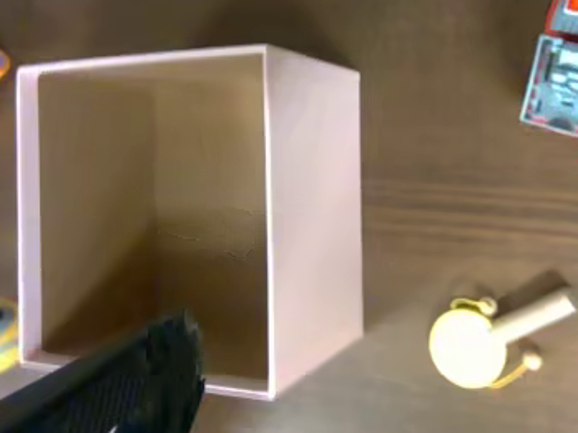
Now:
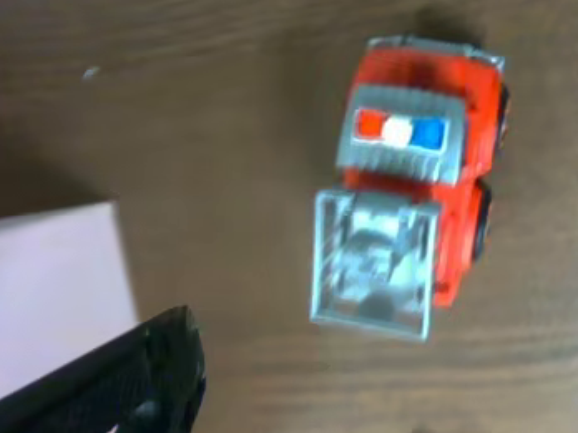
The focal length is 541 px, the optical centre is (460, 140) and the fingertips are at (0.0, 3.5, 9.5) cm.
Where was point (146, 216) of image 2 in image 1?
[386, 86]
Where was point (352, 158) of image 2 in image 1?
[561, 23]
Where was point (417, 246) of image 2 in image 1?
out of view
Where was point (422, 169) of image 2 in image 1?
out of view
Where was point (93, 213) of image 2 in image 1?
[352, 74]
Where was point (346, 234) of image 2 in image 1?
[551, 68]
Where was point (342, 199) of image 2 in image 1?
[556, 40]
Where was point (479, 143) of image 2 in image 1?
out of view
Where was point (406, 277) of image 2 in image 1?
out of view
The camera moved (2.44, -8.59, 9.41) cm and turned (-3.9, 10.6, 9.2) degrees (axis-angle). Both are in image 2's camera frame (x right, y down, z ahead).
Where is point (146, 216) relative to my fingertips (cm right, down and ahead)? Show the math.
In image 1: (386, 86)
Lens distortion: small
Without the rotation = (386, 86) rotated by (3.9, -10.6, -9.2) degrees = (268, 67)
Parallax in y = 67 - 216 = -149 px
Pixels from centre = 67 - 140 = -73 px
Depth = (focal length * move down - pixels from centre * move ahead) / parallax = (541 * (-8.59) - (-73) * 9.41) / (-149) = (-4647.19 - (-686.93)) / (-149) = -3960.26 / (-149) = 26.6 cm
Right of the camera ~ -15.6 cm
Down from the camera ~ 3.8 cm
Offset = (right, down, depth) - fingertips = (-15.6, 3.8, 26.6) - (0.0, 3.5, 9.5) = (-15.6, 0.3, 17.1) cm
Between the fingers? no
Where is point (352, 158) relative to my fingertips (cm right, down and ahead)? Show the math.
In image 1: (561, 23)
Lens distortion: small
Without the rotation = (561, 23) rotated by (3.9, -10.6, -9.2) degrees = (438, -21)
Parallax in y = -21 - 158 = -179 px
Pixels from centre = -21 - 140 = -161 px
Depth = (focal length * move down - pixels from centre * move ahead) / parallax = (541 * (-8.59) - (-161) * 9.41) / (-179) = (-4647.19 - (-1515.01)) / (-179) = -3132.18 / (-179) = 17.5 cm
Right of the camera = (x - centre x) * depth / focal length = (352 - 460) * 17.5 / 541 = -3.5 cm
Down from the camera = (y - centre y) * depth / focal length = (158 - 140) * 17.5 / 541 = 0.6 cm
Offset = (right, down, depth) - fingertips = (-3.5, 0.6, 17.5) - (0.0, 3.5, 9.5) = (-3.5, -2.9, 8.0) cm
Between the fingers? no
